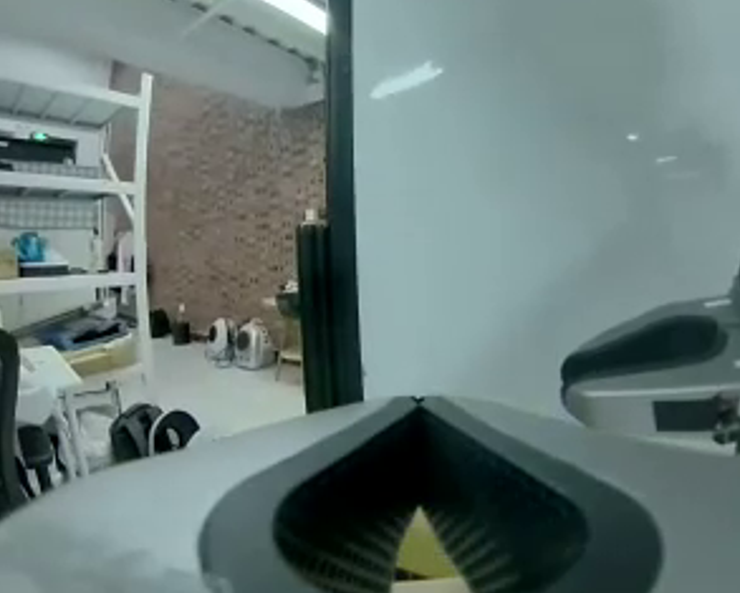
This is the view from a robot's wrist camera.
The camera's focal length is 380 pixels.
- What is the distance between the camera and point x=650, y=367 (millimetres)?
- Around 176 mm.
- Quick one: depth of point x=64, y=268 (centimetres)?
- Estimated at 143.7 cm.
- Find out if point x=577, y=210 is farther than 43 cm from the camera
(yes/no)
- No.
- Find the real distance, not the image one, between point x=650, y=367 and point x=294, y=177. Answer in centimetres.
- It comes to 340.5 cm.
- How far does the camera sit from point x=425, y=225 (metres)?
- That's 0.269 m.
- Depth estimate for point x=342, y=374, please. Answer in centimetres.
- About 27.7 cm.
